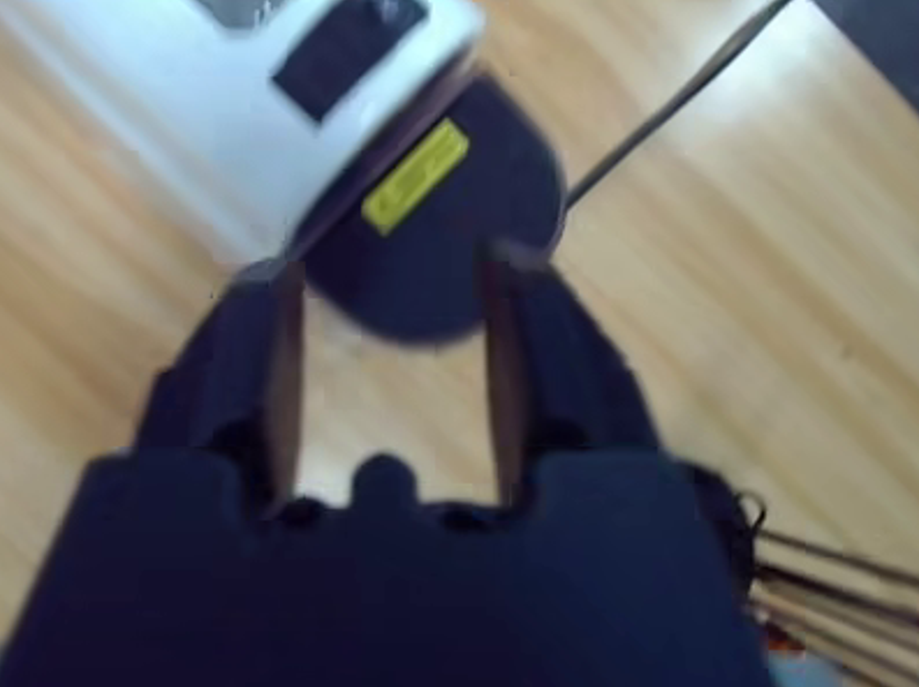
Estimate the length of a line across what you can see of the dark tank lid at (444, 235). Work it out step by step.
Actual span ≈ 9.7 cm
Opposite edges: (360, 324), (540, 135)
Span in the image = √((540 − 360)² + (324 − 135)²) = 261 px
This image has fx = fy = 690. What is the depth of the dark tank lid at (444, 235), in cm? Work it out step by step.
Depth = focal length × actual span ÷ span in the image = 690 × 9.7 ÷ 261 = 25.6 cm
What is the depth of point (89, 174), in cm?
38.6
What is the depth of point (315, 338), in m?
0.399
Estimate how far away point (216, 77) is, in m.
0.194
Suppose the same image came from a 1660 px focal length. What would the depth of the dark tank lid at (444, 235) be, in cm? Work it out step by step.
Depth = focal length × actual span ÷ span in the image = 1660 × 9.7 ÷ 261 = 61.7 cm
